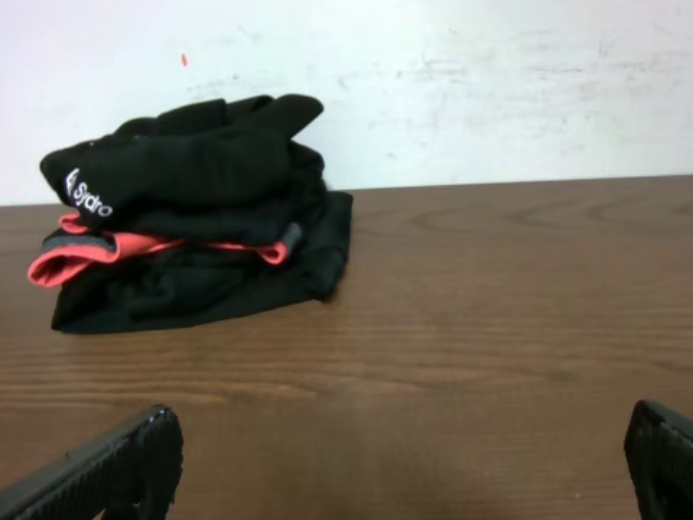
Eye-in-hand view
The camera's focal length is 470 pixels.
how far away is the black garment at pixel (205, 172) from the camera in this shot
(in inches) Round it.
14in
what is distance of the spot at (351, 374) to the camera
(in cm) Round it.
34cm
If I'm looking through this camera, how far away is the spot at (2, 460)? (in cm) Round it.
31cm
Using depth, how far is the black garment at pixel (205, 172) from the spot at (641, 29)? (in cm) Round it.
51cm
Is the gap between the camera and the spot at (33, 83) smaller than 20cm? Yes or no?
no
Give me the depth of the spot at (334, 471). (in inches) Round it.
11in
